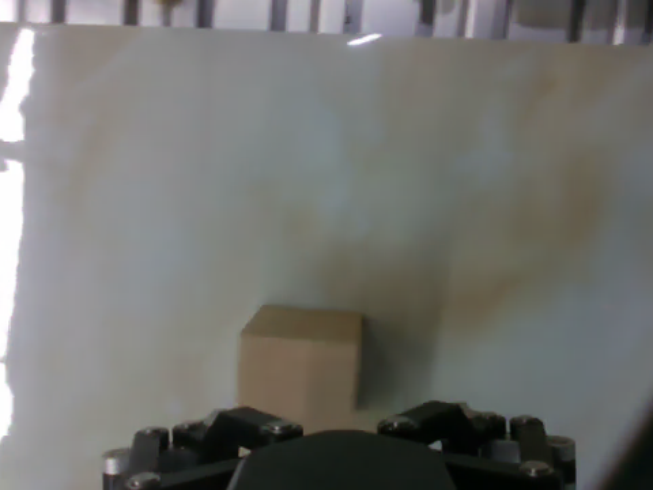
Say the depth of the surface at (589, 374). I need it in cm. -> About 34.5 cm.
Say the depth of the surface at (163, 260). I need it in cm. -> About 34.8 cm.
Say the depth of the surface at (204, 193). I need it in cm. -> About 34.3 cm.
